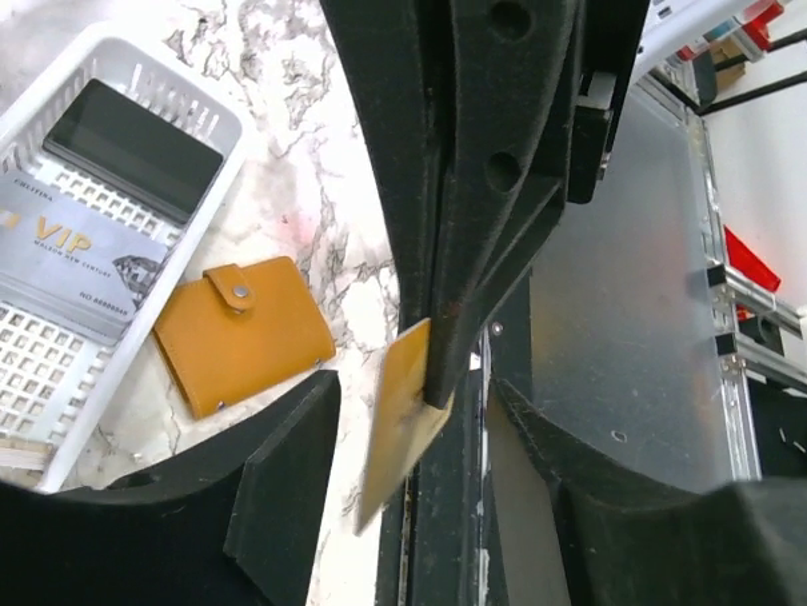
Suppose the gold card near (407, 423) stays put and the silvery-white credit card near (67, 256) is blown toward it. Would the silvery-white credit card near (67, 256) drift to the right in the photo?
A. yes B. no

A

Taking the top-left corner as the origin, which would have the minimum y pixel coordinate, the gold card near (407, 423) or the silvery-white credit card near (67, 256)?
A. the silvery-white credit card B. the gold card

A

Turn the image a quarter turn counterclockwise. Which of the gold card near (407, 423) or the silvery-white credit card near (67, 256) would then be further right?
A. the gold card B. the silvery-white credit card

A

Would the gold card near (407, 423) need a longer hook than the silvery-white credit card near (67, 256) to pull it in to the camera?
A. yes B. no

B

